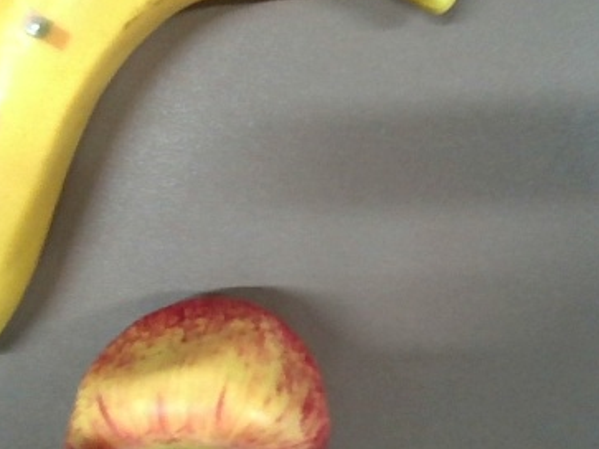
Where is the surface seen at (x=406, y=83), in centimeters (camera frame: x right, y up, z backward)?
(3.3, 4.3, -19.8)

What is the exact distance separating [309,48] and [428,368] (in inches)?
4.27

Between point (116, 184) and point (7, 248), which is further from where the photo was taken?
point (116, 184)

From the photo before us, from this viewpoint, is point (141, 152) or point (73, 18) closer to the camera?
point (73, 18)

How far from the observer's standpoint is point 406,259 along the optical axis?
0.203m

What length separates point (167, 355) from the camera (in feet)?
0.514

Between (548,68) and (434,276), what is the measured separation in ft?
0.238

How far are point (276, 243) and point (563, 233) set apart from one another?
0.091m

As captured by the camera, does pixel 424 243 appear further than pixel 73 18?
Yes

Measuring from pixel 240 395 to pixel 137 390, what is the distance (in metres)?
0.024

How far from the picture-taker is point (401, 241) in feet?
0.665

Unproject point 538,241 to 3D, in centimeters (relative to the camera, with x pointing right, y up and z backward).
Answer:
(7.5, -0.6, -20.0)

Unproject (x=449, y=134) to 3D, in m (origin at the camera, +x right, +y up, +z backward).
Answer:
(0.047, 0.028, -0.198)

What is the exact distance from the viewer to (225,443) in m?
0.145

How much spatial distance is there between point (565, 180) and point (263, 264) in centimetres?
9.8

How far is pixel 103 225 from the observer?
208 millimetres

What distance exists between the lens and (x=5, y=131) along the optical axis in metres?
0.168

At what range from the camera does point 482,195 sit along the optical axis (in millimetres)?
200

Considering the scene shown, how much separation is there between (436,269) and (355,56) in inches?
2.80

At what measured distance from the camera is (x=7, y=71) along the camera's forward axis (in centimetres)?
16.5

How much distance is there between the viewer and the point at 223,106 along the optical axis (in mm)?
202
